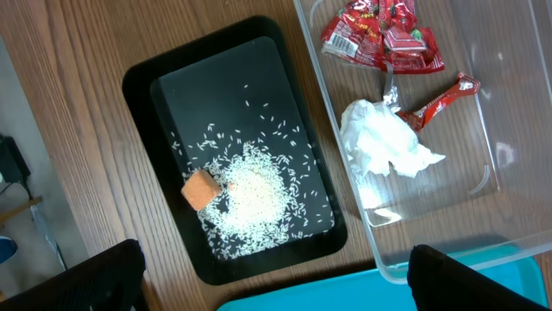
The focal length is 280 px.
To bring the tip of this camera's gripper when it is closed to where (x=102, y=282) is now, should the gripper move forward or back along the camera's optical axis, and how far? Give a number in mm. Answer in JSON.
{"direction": "back", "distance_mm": 22}

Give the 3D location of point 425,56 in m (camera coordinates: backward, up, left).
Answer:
(-0.288, 0.103, -0.154)

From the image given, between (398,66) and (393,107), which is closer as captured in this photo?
(398,66)

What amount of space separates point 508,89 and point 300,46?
9.34 inches

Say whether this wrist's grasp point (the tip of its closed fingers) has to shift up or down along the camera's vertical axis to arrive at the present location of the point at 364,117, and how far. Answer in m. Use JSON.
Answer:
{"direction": "up", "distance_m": 0.070}

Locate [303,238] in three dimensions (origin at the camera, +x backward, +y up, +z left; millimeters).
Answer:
(-353, -104, -33)

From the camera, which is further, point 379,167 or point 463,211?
point 463,211

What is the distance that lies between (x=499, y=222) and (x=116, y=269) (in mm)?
404

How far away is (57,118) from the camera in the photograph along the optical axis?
36.1 cm

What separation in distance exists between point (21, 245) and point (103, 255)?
174.0 centimetres

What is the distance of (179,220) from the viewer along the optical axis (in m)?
0.334

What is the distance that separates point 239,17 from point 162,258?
32.3 cm

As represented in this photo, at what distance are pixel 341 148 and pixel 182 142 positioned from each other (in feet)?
0.662

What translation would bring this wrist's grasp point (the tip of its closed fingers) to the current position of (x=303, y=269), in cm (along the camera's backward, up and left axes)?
(-26.7, -11.3, -3.5)

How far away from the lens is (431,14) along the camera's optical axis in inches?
12.00

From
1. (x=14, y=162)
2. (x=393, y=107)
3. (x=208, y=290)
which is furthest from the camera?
(x=14, y=162)

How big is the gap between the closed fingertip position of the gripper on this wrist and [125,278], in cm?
4.7

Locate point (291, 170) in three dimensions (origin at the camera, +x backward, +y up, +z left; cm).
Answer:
(-34.2, -1.7, -1.7)

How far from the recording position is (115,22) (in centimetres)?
33.6

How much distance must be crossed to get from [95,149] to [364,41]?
35.6 centimetres

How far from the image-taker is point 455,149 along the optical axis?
1.061 ft

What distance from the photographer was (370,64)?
310 mm

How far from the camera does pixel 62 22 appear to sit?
34.1 cm

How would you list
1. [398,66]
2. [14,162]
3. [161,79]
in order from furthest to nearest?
1. [14,162]
2. [161,79]
3. [398,66]

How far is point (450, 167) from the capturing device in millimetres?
327

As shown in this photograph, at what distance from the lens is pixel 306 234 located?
352 millimetres

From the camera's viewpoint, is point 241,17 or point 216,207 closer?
point 241,17
